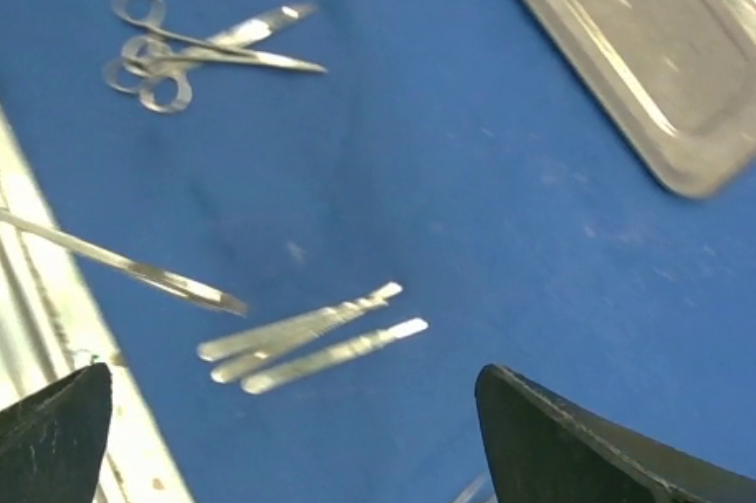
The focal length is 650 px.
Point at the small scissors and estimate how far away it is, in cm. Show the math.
Pixel: (148, 58)
Edge pixels: (125, 47), (321, 66)
Span in pixels = √((321 − 125)² + (66 − 47)²) = 197 px
Real span ≈ 13.1 cm
Distance from the camera = focal length × real span ÷ span in pixels = 650 × 13.1 ÷ 197 = 43.2 cm
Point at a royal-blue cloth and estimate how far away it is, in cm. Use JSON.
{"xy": [454, 166], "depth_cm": 45.3}
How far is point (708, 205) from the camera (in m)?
0.479
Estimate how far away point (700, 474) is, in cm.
8.4
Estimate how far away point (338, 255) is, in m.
0.438
